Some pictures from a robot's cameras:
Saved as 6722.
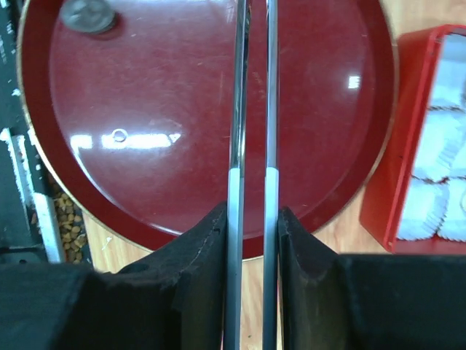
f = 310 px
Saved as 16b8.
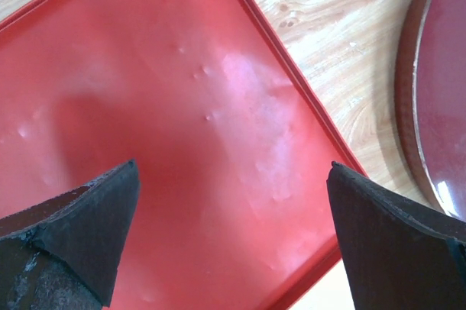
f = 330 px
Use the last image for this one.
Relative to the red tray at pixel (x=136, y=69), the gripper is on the right.
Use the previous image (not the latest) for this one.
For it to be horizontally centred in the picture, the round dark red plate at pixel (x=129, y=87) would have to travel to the right.
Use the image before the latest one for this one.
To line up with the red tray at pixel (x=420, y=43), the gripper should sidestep right.
